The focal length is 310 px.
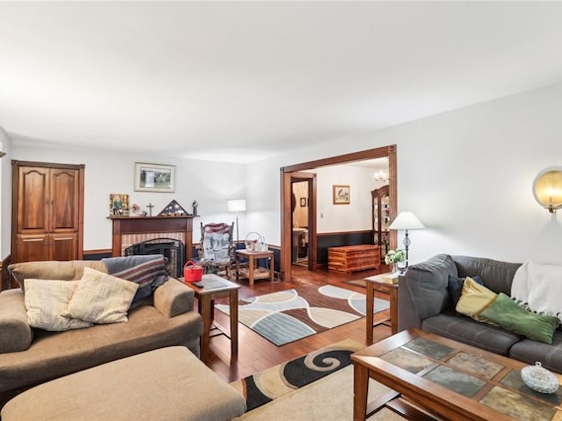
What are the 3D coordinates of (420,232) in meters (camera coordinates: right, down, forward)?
(1.66, 0.27, 3.73)

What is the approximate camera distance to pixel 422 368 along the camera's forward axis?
176 centimetres

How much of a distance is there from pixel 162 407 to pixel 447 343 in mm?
1766

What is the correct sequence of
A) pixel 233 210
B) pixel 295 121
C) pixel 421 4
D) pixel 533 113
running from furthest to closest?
1. pixel 233 210
2. pixel 295 121
3. pixel 533 113
4. pixel 421 4

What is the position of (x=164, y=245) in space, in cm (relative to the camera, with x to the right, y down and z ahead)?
(-218, 66, 584)

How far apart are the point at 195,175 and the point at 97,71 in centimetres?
405

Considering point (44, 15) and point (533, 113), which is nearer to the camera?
point (44, 15)

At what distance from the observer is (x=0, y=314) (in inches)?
80.1

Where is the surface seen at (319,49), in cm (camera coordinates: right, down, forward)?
(25, -107, 208)

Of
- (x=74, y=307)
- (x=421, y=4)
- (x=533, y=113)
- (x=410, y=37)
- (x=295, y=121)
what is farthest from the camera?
(x=295, y=121)

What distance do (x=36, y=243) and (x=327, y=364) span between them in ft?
16.1

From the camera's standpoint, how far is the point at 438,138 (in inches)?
138

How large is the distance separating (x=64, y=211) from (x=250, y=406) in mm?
4726

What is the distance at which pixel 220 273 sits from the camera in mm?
6387

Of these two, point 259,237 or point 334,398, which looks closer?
point 334,398

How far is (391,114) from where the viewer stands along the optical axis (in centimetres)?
348

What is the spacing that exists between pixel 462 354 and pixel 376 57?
6.65ft

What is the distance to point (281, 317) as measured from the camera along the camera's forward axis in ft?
12.5

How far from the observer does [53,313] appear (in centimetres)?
221

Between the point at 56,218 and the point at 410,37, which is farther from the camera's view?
the point at 56,218

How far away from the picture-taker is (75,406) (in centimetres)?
139

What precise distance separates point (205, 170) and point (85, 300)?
4.42 m

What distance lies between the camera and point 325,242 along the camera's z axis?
705 centimetres
